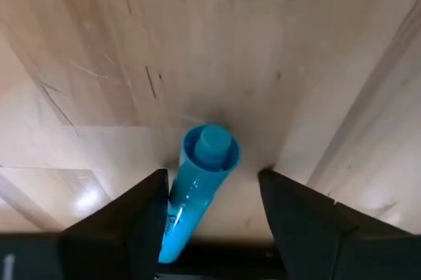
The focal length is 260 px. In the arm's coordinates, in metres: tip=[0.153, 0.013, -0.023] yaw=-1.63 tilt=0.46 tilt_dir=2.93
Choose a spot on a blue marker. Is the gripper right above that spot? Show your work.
Blue marker: at (196, 190)
Spot straight below the gripper: (218, 181)
Error right in the picture ≈ -0.008 m
Error up in the picture ≈ 0.017 m, after correcting for the viewing angle (in raw pixels, the point is below the landing spot)
Picture right, in the arm's axes = (cos(yaw), sin(yaw)) = (cos(-1.63), sin(-1.63)) = (-0.059, -0.998)
Picture up, in the arm's axes = (-sin(yaw), cos(yaw)) = (0.998, -0.059)
Move = error right × picture right + error up × picture up = -0.008 × (-0.059, -0.998) + 0.017 × (0.998, -0.059) = (0.017, 0.007) m
New position = tip + move = (0.153, 0.013) + (0.017, 0.007) = (0.170, 0.020) m
Distance to move = √(0.017² + 0.007²) = 0.018 m
Lined up (within 0.02 m)? 0.018 < 0.02, so yes
